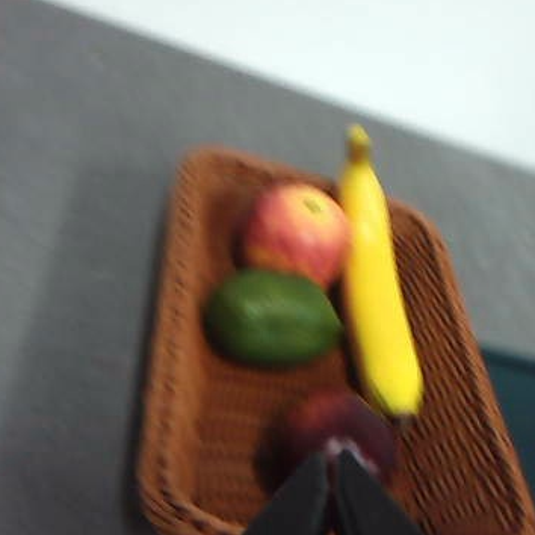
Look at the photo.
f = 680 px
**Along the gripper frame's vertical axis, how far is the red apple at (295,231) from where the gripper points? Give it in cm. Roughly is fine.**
Down by 3 cm

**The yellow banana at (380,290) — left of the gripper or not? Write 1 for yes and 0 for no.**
0

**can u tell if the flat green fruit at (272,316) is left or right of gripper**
Left

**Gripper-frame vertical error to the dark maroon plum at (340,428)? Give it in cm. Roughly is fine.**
Down by 10 cm

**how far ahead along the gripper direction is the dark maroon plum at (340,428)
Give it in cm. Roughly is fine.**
Approx. 19 cm

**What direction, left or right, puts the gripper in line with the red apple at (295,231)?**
Left

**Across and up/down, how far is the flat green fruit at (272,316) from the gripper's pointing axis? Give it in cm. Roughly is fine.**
Left by 3 cm / down by 7 cm

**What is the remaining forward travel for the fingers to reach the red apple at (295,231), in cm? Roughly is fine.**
Approx. 30 cm

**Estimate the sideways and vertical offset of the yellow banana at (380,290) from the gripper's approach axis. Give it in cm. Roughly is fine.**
Right by 3 cm / down by 7 cm

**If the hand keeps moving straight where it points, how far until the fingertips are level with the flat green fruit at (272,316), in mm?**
Approx. 248 mm

